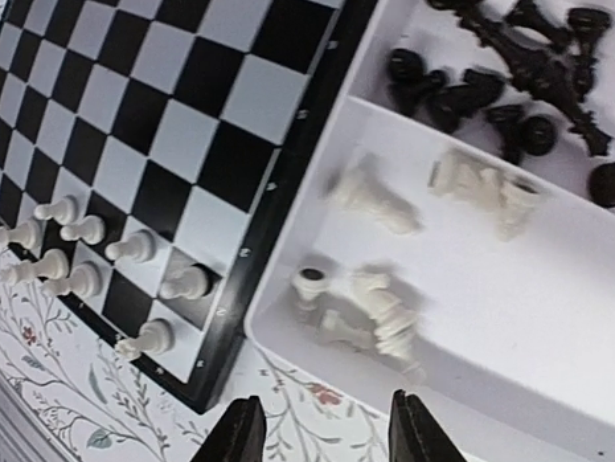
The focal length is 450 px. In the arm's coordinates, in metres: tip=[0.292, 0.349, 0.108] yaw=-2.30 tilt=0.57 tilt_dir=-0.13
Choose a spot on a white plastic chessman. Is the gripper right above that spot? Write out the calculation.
White plastic chessman: at (155, 339)
Going straight down, the gripper lands at: (394, 318)
Offset right in the image ≈ -0.114 m
Offset up in the image ≈ -0.019 m
Image right, in the arm's axes = (cos(yaw), sin(yaw)) = (cos(-2.30), sin(-2.30)) = (-0.666, -0.746)
Image up, in the arm's axes = (-sin(yaw), cos(yaw)) = (0.746, -0.666)
Move = offset right × image right + offset up × image up = -0.114 × (-0.666, -0.746) + (-0.019) × (0.746, -0.666) = (0.062, 0.098) m
New position = tip + move = (0.292, 0.349) + (0.062, 0.098) = (0.354, 0.447) m
Distance to move = √(0.062² + 0.098²) = 0.116 m
Lined up (within 0.02 m)? 0.116 ≥ 0.02, so no
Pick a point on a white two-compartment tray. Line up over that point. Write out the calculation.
White two-compartment tray: at (578, 346)
Going straight down, the gripper lands at: (394, 318)
Offset right in the image ≈ 0.078 m
Offset up in the image ≈ -0.016 m
Image right, in the arm's axes = (cos(yaw), sin(yaw)) = (cos(-2.30), sin(-2.30)) = (-0.666, -0.746)
Image up, in the arm's axes = (-sin(yaw), cos(yaw)) = (0.746, -0.666)
Move = offset right × image right + offset up × image up = 0.078 × (-0.666, -0.746) + (-0.016) × (0.746, -0.666) = (-0.064, -0.048) m
New position = tip + move = (0.292, 0.349) + (-0.064, -0.048) = (0.228, 0.301) m
Distance to move = √((-0.064)² + (-0.048)²) = 0.080 m
Lined up before moving (within 0.02 m)? 0.080 ≥ 0.02, so no
